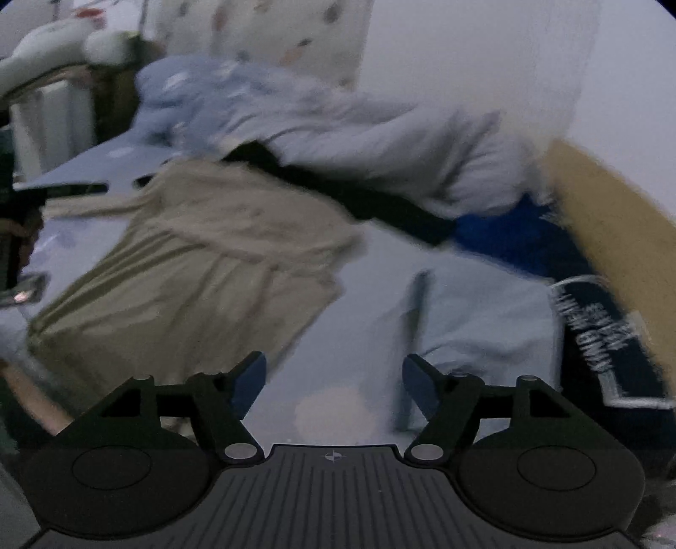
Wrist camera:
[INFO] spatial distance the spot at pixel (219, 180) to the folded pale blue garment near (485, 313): 640 millimetres
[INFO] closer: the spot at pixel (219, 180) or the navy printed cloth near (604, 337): the navy printed cloth near (604, 337)
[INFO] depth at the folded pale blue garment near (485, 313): 425 millimetres
